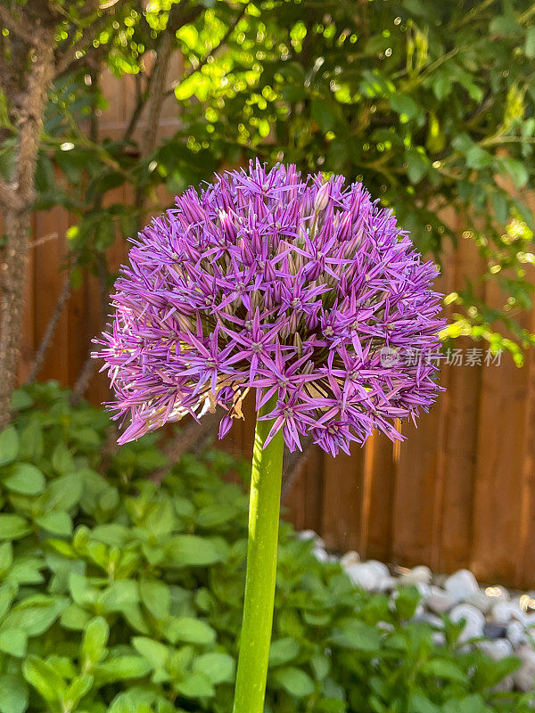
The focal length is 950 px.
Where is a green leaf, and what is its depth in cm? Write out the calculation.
Position in the image: (191, 552)
Edge pixels: (166, 549), (220, 555)
Apparent span = √((220 - 166)² + (555 - 549)²) = 54 px
True span ≈ 2.9 cm
Distance = focal length · true span / apparent span = 950 · 2.9 / 54 = 51.0 cm
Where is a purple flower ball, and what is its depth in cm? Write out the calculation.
Position in the image: (276, 311)
Edge pixels: (116, 308), (442, 322)
Apparent span = √((442 - 116)² + (322 - 308)²) = 326 px
True span ≈ 11.5 cm
Distance = focal length · true span / apparent span = 950 · 11.5 / 326 = 33.5 cm
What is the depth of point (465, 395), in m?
0.54
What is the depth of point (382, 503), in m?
0.56
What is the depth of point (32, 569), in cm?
47.8
